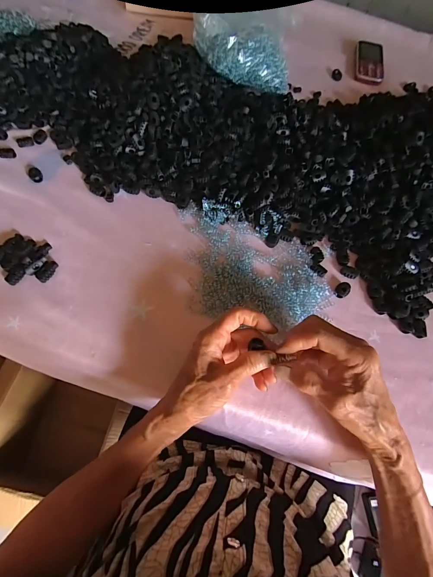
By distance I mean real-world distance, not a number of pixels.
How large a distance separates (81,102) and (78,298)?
1.094ft

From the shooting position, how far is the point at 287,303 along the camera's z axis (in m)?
0.369

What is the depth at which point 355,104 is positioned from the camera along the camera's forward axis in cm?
53.9

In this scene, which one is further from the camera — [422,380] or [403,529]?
[422,380]

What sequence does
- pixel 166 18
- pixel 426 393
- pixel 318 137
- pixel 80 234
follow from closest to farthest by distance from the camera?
pixel 426 393
pixel 80 234
pixel 318 137
pixel 166 18

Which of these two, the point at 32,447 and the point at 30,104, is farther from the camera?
the point at 32,447

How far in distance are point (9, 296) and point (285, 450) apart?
37.1 centimetres

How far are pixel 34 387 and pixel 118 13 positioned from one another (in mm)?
858

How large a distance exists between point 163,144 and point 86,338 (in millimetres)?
299

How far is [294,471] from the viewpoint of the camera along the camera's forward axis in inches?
16.38

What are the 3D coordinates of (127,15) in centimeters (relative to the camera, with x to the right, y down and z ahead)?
(-19.2, -58.9, 64.0)

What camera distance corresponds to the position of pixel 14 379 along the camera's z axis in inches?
24.90

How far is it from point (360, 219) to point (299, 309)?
0.165 metres

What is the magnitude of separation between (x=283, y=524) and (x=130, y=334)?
0.860ft

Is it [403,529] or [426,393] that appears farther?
[426,393]

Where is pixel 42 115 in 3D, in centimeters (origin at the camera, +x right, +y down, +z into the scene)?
(-27.7, -27.6, 47.1)

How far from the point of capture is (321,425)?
12.64 inches

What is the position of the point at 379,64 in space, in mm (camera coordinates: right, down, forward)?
(321, -443, 586)

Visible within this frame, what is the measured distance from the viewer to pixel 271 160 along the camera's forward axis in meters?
0.442

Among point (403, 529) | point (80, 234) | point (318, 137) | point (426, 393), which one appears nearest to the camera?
point (403, 529)

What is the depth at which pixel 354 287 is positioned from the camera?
39.3cm

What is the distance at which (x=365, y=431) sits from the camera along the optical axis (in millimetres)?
254

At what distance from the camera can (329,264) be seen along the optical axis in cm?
40.6
